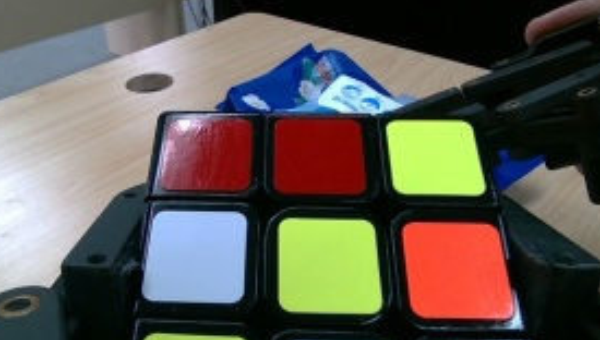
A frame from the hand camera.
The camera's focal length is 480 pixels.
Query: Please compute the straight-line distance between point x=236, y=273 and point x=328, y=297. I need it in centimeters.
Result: About 1.6 cm, straight-line.
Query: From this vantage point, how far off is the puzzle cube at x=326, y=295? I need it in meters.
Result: 0.080 m.
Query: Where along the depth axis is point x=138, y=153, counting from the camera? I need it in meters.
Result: 0.374 m or so.
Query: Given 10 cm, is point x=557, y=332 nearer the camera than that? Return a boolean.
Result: true
